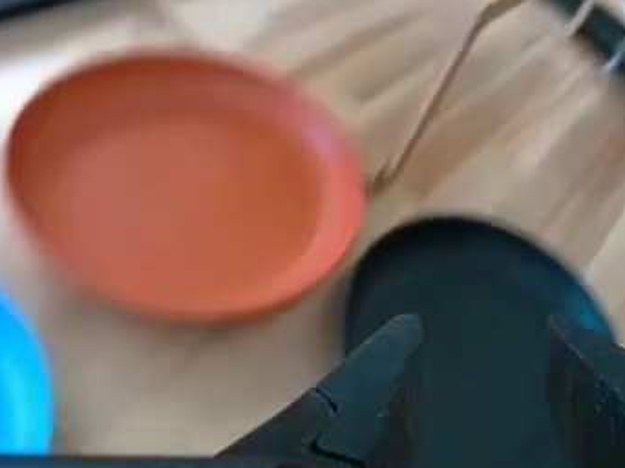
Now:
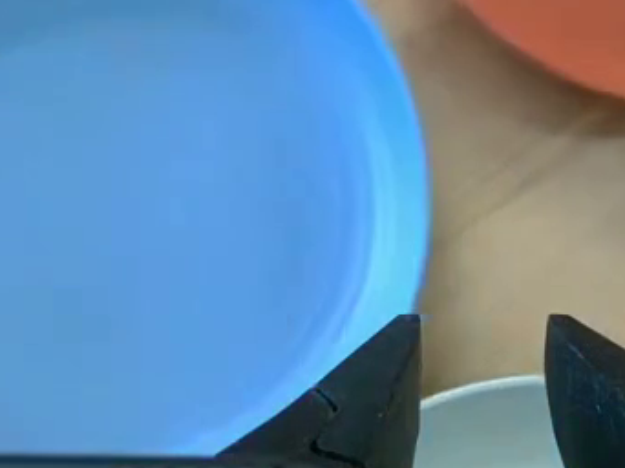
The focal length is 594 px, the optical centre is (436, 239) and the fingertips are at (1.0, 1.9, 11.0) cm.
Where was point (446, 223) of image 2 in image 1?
[75, 424]
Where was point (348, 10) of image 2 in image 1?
out of view
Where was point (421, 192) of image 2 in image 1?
[46, 401]
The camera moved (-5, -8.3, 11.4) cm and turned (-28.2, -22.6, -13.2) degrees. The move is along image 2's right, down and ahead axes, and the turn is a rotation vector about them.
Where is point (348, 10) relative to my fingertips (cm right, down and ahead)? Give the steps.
Match in image 1: out of view, so can't triangulate
Depth by eye ~ 18.8 cm
Right of the camera = (x - centre x) * depth / focal length = (348 - 436) * 18.8 / 594 = -2.8 cm
Down from the camera = (y - centre y) * depth / focal length = (10 - 239) * 18.8 / 594 = -7.2 cm
Offset = (right, down, depth) - fingertips = (-2.8, -7.2, 18.8) - (1.0, 1.9, 11.0) = (-3.8, -9.1, 7.8) cm
Between the fingers? no
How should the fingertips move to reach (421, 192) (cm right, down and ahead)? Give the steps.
Match in image 1: (46, 401)
Lens distortion: small
With the camera's turn undone = (46, 401) rotated by (28.2, 22.6, 13.2) degrees = (331, 43)
Parallax in y = 43 - 192 = -149 px
Pixels from centre = 43 - 239 = -196 px
Depth = (focal length * move down - pixels from centre * move ahead) / parallax = (594 * (-8.3) - (-196) * 11.4) / (-149) = (-4930.2 - (-2234.4)) / (-149) = -2695.8 / (-149) = 18.1 cm
Right of the camera = (x - centre x) * depth / focal length = (421 - 436) * 18.1 / 594 = -0.5 cm
Down from the camera = (y - centre y) * depth / focal length = (192 - 239) * 18.1 / 594 = -1.4 cm
Offset = (right, down, depth) - fingertips = (-0.5, -1.4, 18.1) - (1.0, 1.9, 11.0) = (-1.5, -3.3, 7.1) cm
Between the fingers? no
